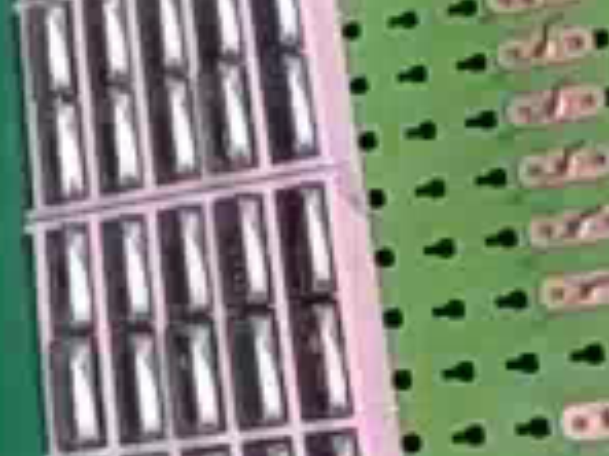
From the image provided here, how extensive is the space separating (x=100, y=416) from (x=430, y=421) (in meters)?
0.259

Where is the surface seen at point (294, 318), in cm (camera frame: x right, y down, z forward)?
(-0.7, 5.9, 57.9)

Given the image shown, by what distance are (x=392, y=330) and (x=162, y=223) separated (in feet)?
0.723

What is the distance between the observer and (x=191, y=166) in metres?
0.612

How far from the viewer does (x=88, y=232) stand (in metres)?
0.623

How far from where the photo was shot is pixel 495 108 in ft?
2.394

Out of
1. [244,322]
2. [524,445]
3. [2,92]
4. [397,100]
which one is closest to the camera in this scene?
[244,322]

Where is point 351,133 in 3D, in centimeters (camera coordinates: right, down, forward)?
(3.8, -7.5, 70.9)

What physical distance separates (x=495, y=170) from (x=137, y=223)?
298 millimetres

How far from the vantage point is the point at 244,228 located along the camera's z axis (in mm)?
594

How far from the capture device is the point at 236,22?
619mm

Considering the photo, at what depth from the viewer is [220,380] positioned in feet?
1.919

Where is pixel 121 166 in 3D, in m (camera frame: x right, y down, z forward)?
(-0.128, -0.043, 0.626)

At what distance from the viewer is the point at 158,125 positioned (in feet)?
2.054

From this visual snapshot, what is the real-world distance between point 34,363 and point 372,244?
0.919 feet

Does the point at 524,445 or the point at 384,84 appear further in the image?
the point at 384,84

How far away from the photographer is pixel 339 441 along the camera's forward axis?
0.566 meters

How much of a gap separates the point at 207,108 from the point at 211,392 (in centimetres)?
19.3

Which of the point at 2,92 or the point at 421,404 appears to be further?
the point at 421,404

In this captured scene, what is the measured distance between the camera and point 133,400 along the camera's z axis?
1.954 ft

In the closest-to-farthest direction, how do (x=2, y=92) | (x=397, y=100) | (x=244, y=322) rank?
(x=244, y=322)
(x=2, y=92)
(x=397, y=100)

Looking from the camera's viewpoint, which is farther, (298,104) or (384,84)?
(384,84)

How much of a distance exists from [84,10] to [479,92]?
32.0cm
